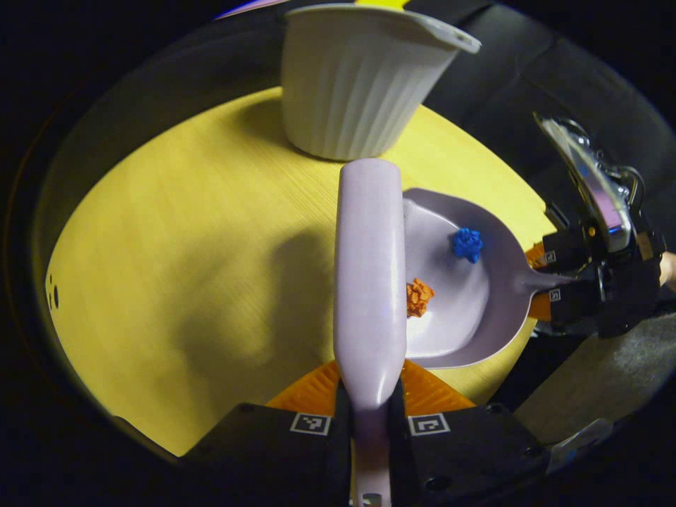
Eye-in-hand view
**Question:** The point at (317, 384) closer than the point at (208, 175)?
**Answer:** yes

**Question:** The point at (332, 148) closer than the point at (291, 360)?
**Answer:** no

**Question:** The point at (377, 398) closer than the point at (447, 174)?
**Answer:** yes

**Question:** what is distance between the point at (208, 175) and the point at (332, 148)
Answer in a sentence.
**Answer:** I get 15.6 centimeters.

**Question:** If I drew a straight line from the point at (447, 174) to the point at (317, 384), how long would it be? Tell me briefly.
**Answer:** About 33.8 centimeters.

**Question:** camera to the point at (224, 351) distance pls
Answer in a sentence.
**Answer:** The camera is 18.0 centimeters from the point at (224, 351).

